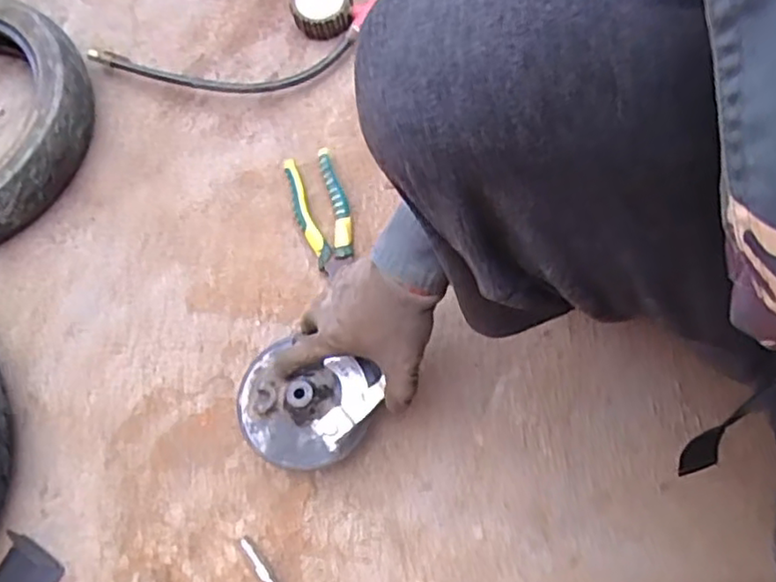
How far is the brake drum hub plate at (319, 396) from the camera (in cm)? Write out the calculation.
Edge pixels: (236, 402), (383, 402)
True span: about 13.5 cm
Span in the image = 383 - 236 = 147 px
Focal length: about 670 px
Depth = focal length * true span / span in the image = 670 * 13.5 / 147 = 61.5 cm
